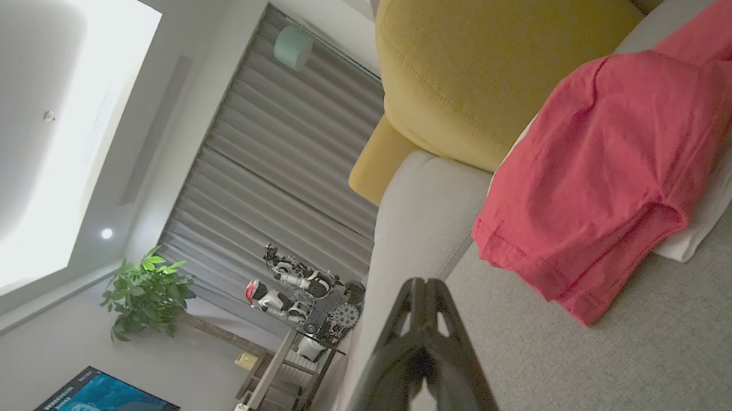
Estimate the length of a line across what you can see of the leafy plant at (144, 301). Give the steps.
Physical size ~ 71.9 cm
Edges: (123, 341), (166, 262)
Apparent size = sqrt((166 - 123)**2 + (341 - 262)**2) = 90 px
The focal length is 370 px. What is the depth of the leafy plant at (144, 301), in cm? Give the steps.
Depth = focal length * physical size / apparent size = 370 * 71.9 / 90 = 295.6 cm
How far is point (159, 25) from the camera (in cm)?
258.9
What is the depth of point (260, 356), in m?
3.234
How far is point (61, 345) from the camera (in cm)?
263.8
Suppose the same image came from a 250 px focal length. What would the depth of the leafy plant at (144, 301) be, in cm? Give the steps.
Depth = focal length * physical size / apparent size = 250 * 71.9 / 90 = 199.7 cm
